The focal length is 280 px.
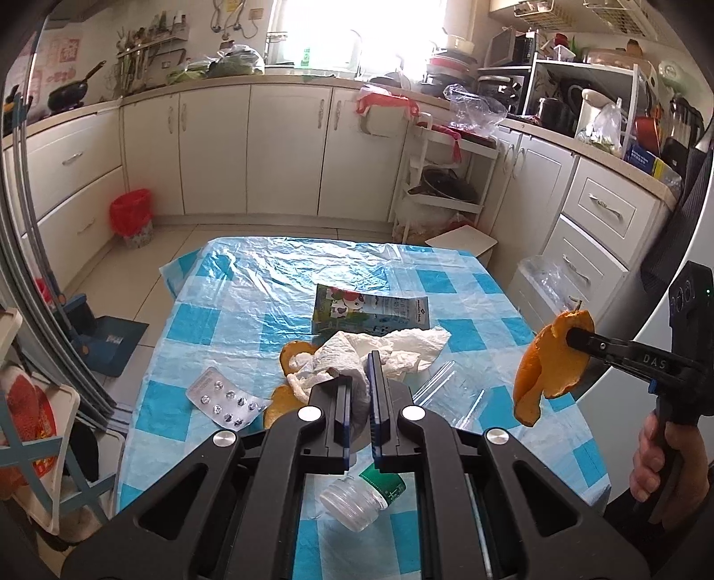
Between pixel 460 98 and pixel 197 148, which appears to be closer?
pixel 460 98

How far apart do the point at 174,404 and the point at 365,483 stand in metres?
0.183

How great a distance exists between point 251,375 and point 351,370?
0.185m

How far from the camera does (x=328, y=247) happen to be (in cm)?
45.1

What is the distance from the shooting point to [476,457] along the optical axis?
6.0cm

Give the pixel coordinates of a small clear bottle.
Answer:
(357, 495)

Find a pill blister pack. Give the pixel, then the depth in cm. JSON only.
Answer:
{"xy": [226, 397], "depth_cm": 22.0}

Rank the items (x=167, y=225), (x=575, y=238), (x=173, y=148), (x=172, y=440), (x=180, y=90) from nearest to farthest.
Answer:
(x=172, y=440)
(x=575, y=238)
(x=180, y=90)
(x=173, y=148)
(x=167, y=225)

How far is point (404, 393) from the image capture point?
0.093m

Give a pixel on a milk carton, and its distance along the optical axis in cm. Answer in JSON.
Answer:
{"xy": [371, 309], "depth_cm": 27.5}

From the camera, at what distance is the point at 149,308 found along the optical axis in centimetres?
80.4

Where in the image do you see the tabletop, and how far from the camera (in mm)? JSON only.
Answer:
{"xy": [250, 312], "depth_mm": 313}

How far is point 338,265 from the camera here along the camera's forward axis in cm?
41.7

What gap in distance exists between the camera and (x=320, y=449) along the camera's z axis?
6.7cm

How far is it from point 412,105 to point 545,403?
3.855ft

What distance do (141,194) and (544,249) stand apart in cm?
180.4

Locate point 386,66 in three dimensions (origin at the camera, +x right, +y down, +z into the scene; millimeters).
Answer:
(190, -1338, 1233)

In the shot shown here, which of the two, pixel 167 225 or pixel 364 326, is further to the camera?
pixel 167 225

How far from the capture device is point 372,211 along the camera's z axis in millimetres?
1381

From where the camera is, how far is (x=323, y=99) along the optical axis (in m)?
1.000

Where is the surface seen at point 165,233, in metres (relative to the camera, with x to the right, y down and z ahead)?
(-1.013, -0.304, 1.194)
